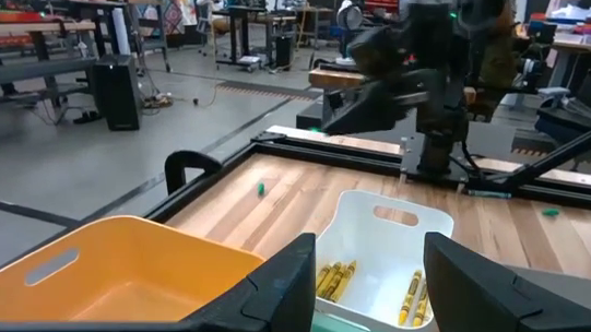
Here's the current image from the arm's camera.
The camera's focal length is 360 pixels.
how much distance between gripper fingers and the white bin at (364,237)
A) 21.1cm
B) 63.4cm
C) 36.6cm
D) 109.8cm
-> C)
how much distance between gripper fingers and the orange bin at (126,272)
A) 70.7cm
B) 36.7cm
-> B)
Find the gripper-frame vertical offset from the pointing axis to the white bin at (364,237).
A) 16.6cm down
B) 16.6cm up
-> A)
